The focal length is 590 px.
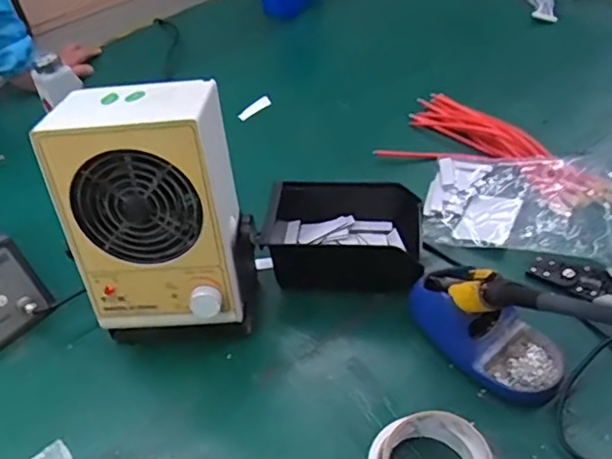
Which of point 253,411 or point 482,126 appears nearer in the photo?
point 253,411

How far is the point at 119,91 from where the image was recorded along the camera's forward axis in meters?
0.52

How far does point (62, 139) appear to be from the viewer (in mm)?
475

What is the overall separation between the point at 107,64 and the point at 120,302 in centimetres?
65.6

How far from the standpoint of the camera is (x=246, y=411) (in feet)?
1.81

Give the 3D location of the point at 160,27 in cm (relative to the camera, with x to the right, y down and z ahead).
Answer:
(-27.3, -37.9, 111.9)

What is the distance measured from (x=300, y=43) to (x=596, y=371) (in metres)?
0.74

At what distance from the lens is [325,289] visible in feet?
2.10

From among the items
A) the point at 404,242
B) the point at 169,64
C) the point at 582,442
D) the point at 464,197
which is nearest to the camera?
the point at 582,442

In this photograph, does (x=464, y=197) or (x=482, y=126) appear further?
(x=482, y=126)

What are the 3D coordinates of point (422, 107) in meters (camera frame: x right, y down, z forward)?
(0.167, -0.175, 0.860)

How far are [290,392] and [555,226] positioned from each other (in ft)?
1.10

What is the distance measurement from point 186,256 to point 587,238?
415mm

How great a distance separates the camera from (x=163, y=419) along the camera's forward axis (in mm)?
552

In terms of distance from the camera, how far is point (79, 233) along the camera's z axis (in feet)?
1.71

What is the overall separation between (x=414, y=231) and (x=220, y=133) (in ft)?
0.77

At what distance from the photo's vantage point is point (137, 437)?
54.0 centimetres

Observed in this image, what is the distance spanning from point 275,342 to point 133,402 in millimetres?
148

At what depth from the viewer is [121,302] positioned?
0.56 meters

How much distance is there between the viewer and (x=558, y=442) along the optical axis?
499 mm

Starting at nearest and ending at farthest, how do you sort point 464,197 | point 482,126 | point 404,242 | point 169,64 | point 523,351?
point 523,351, point 404,242, point 464,197, point 482,126, point 169,64

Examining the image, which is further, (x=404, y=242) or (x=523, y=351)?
(x=404, y=242)

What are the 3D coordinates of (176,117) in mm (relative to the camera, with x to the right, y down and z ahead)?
(-102, -89, 470)
